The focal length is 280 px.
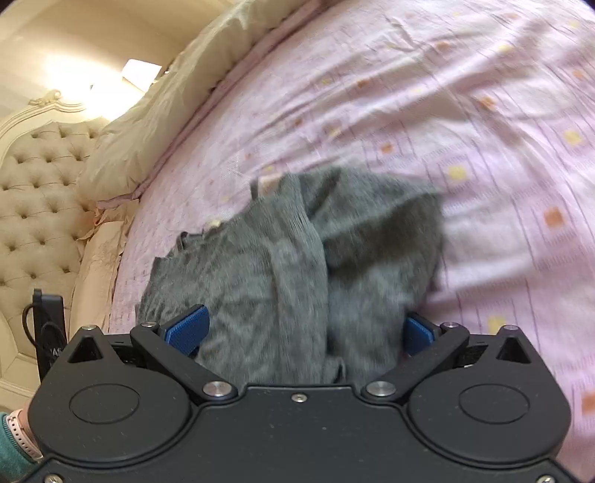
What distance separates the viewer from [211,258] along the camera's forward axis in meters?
0.278

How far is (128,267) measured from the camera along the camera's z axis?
2.046 feet

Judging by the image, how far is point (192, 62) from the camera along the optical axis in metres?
0.547

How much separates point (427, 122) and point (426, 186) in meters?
0.053

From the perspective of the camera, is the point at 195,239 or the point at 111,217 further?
the point at 111,217

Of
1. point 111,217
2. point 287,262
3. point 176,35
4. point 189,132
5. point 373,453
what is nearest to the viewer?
point 373,453

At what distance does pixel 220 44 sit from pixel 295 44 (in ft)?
0.637

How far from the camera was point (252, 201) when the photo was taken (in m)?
0.260

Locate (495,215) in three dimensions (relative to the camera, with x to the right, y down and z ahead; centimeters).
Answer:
(9.9, -1.4, 11.6)

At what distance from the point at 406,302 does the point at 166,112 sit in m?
0.709

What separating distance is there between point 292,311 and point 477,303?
9.9cm

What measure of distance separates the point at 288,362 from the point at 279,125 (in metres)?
0.255

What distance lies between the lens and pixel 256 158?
308 millimetres

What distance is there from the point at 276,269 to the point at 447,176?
12.1 cm

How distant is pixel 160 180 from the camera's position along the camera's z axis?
2.212 ft

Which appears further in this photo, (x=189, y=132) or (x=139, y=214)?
(x=139, y=214)

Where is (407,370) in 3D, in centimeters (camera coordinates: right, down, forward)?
(2.8, 3.3, 6.3)

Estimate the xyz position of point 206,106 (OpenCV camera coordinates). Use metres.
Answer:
(-0.224, -0.326, 0.576)

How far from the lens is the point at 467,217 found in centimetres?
12.7

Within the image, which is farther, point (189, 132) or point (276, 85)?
point (189, 132)

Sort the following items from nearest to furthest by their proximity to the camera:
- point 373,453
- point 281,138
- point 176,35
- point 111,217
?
point 373,453 → point 281,138 → point 111,217 → point 176,35

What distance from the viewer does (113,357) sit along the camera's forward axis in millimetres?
62

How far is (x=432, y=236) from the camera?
0.415 ft
